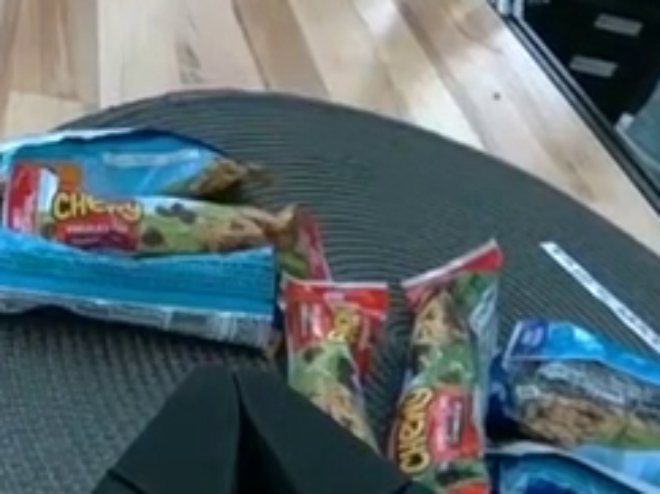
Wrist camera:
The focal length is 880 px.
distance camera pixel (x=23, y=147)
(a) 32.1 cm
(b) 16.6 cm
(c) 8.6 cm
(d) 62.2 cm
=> a
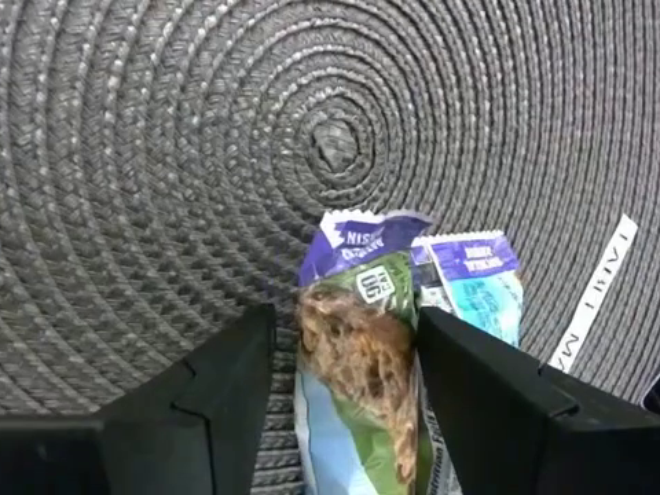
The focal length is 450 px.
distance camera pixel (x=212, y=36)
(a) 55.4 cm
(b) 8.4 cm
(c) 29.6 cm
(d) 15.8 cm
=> b
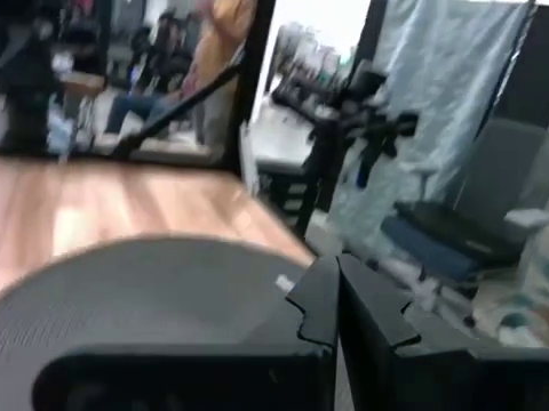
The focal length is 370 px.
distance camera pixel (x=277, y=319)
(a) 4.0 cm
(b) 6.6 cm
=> b
